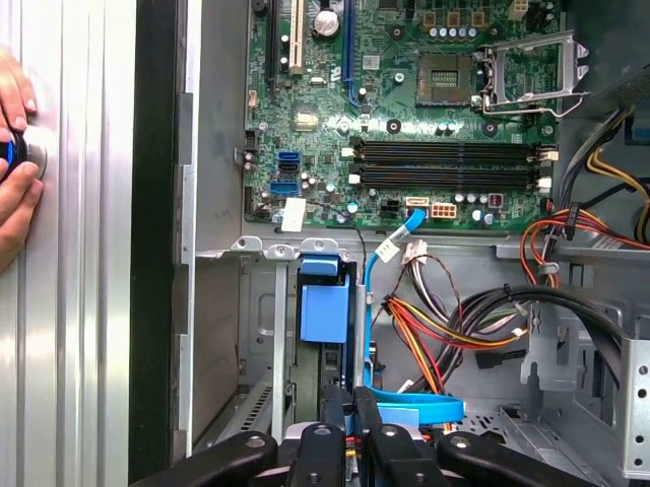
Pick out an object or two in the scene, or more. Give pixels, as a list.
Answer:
- blue flat cable (368,335)

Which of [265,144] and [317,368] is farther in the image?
[265,144]

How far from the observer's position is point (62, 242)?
365 millimetres

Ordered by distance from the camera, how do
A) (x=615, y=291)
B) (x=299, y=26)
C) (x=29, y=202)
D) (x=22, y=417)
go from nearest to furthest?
1. (x=615, y=291)
2. (x=299, y=26)
3. (x=29, y=202)
4. (x=22, y=417)

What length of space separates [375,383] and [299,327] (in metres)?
0.166

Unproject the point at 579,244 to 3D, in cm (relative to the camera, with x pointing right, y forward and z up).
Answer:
(18.1, 28.3, 0.3)

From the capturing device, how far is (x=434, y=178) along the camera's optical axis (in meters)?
0.314

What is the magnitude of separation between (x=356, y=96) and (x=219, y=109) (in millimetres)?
110

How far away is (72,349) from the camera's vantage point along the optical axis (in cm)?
36.7

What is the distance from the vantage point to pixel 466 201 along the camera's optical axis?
314 millimetres

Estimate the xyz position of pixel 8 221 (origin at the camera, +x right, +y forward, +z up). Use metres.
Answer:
(-0.267, 0.335, 0.023)

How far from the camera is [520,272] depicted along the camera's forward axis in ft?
1.075

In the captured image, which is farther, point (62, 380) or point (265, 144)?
point (62, 380)

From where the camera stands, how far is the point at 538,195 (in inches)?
12.34

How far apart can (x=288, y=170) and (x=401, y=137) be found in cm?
9.4

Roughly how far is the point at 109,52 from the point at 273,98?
0.538 ft

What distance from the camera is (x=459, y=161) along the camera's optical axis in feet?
1.023

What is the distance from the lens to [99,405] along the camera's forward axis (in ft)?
1.205
